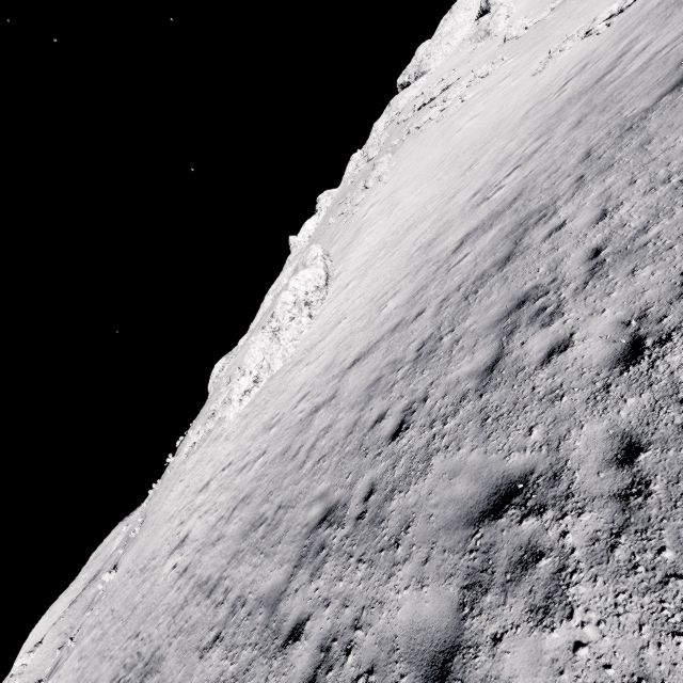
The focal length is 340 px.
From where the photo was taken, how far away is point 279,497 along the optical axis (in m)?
9.77

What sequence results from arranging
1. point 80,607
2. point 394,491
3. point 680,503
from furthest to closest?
point 80,607
point 394,491
point 680,503

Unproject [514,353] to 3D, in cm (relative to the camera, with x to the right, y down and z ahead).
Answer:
(290, 21, 571)

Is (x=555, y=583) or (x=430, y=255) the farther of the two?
(x=430, y=255)

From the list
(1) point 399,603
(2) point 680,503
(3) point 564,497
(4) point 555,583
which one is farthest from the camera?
(1) point 399,603

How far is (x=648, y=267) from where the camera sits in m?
4.73

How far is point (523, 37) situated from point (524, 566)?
4121 cm

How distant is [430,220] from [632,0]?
1511cm

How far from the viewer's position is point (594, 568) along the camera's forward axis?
9.17 ft

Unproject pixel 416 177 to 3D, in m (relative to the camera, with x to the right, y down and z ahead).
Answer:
(5.41, -11.79, 24.58)

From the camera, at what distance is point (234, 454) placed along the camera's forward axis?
17281 millimetres

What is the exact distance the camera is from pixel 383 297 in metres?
15.2

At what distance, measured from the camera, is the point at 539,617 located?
286 centimetres

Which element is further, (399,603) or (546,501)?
(399,603)

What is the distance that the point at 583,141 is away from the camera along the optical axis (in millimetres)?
10461

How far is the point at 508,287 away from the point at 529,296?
973mm

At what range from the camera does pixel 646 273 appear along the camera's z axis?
15.3 ft

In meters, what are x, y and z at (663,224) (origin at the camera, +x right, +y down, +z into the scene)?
(4.86, -1.76, 5.16)

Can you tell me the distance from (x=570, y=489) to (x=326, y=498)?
5.19m

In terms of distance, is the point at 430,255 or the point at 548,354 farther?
the point at 430,255

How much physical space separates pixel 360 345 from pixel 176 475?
62.4ft

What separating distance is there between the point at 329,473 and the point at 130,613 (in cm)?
1333

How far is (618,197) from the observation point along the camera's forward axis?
668 cm
